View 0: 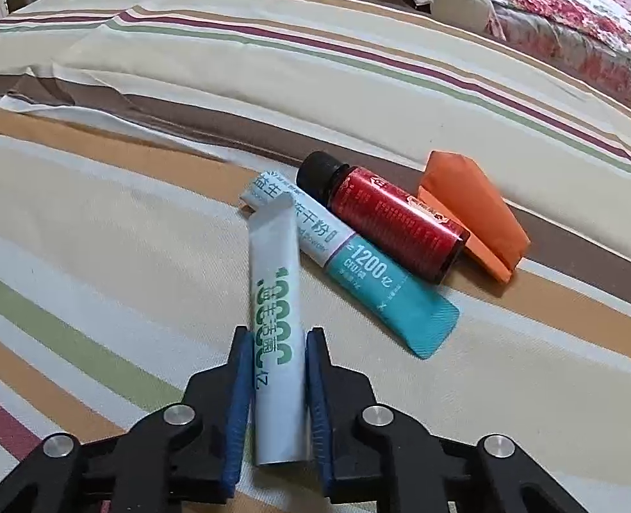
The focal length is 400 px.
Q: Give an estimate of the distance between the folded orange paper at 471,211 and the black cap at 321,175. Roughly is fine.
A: The estimated distance from the black cap at 321,175 to the folded orange paper at 471,211 is 64 millimetres.
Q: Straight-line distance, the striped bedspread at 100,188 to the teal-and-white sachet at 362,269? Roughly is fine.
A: From the striped bedspread at 100,188 to the teal-and-white sachet at 362,269 it is 122 millimetres.
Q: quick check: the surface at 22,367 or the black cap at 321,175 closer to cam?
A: When the surface at 22,367 and the black cap at 321,175 are compared by distance to the camera, the closer is the surface at 22,367.
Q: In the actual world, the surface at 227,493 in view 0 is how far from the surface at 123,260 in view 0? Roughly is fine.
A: The Euclidean distance from the surface at 227,493 in view 0 to the surface at 123,260 in view 0 measures 105 millimetres.
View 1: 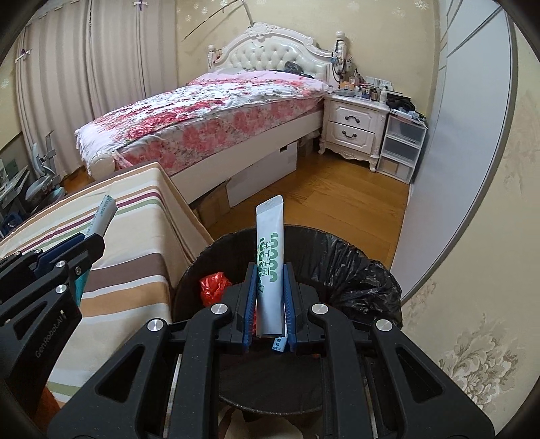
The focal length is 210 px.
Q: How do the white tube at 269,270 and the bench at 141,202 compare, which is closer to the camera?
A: In this photo, of the white tube at 269,270 and the bench at 141,202, the one closer to the camera is the white tube.
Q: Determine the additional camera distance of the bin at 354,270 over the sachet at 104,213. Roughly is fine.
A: Compared with the sachet at 104,213, the bin at 354,270 is farther from the lens by 145 millimetres.
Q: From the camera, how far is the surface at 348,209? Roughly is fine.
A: The camera is separated from the surface at 348,209 by 1228 millimetres.
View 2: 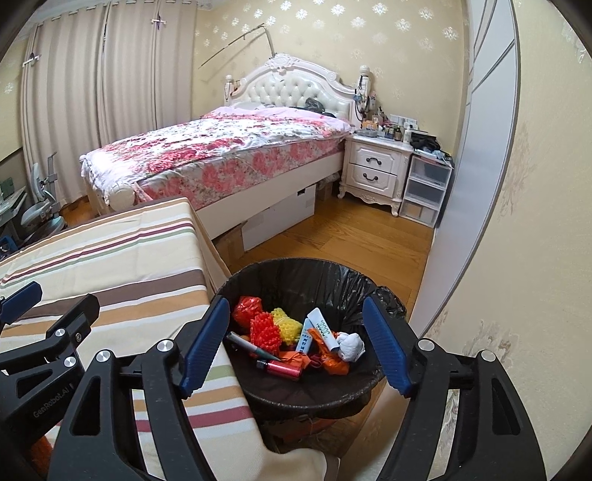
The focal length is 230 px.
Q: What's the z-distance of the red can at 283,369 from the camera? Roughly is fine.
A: In this image, the depth of the red can at 283,369 is roughly 299 millimetres.
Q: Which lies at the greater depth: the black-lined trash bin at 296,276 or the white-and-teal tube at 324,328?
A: Between the black-lined trash bin at 296,276 and the white-and-teal tube at 324,328, the more distant from the lens is the black-lined trash bin.
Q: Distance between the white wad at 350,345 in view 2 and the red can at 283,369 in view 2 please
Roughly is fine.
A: The segment joining the white wad at 350,345 in view 2 and the red can at 283,369 in view 2 has a length of 103 millimetres.
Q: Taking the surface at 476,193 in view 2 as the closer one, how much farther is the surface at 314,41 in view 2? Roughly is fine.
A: The surface at 314,41 in view 2 is farther from the camera than the surface at 476,193 in view 2 by 1251 millimetres.
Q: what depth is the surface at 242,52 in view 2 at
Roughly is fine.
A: Looking through the camera, the surface at 242,52 in view 2 is about 2172 millimetres away.
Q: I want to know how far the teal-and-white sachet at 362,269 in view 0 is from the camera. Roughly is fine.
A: The estimated depth of the teal-and-white sachet at 362,269 in view 0 from the camera is 140 millimetres.
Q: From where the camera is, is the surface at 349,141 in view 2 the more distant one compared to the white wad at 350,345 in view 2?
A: Yep
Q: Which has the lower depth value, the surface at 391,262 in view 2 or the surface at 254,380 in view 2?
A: Comparing the surface at 391,262 in view 2 with the surface at 254,380 in view 2, the nearer to the camera is the surface at 254,380 in view 2.
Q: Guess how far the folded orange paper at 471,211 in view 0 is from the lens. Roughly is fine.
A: From where the picture was taken, the folded orange paper at 471,211 in view 0 is about 156 millimetres away.
